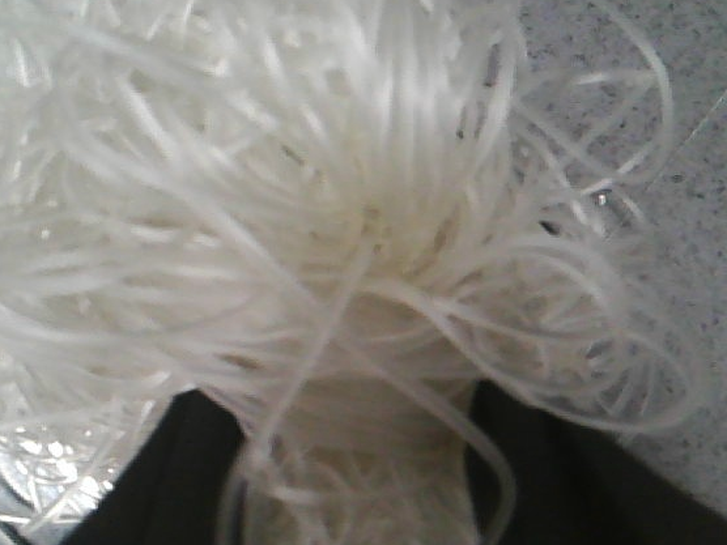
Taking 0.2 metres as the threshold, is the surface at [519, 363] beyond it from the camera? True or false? False.
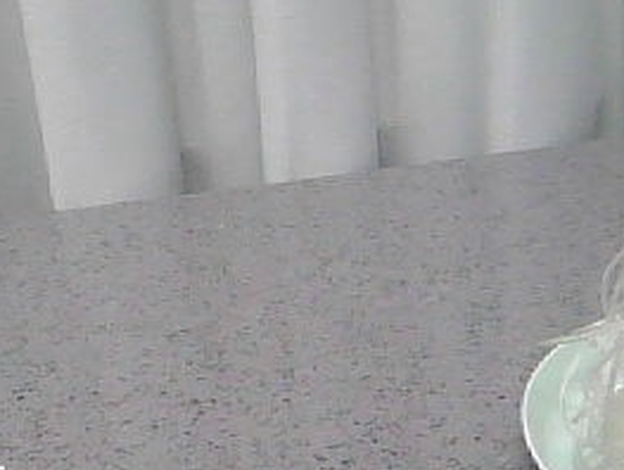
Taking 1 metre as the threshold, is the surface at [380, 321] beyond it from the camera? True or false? False.
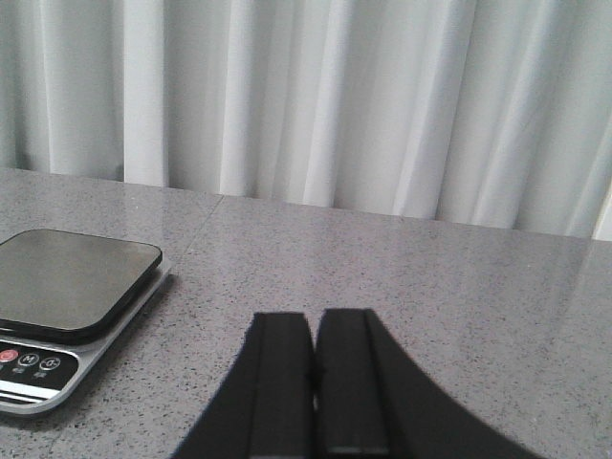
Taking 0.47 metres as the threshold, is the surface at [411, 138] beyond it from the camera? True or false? True.
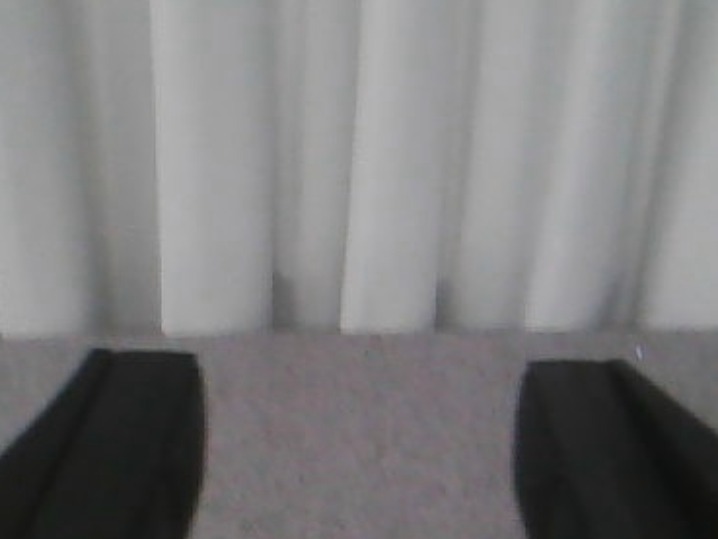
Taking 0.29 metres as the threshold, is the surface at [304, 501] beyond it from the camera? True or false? True.
